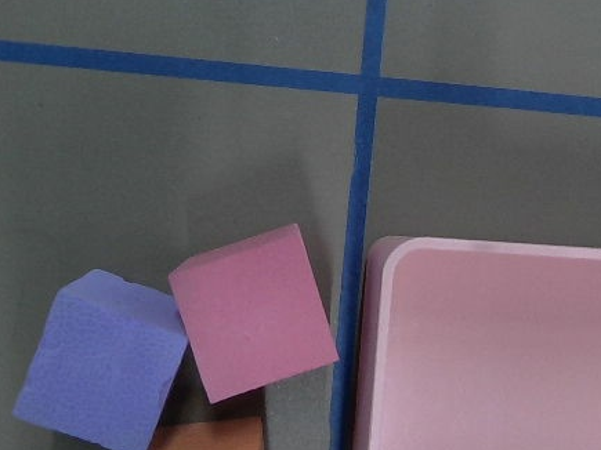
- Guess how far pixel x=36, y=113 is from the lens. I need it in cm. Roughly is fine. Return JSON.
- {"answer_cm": 33}
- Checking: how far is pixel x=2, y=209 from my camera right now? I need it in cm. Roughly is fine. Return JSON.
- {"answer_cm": 33}
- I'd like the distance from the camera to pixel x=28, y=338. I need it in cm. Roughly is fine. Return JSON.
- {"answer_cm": 34}
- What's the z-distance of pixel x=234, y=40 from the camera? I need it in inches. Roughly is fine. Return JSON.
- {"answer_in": 13}
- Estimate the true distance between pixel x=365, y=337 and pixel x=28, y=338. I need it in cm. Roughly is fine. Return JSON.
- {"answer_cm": 18}
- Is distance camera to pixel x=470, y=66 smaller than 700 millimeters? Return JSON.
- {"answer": true}
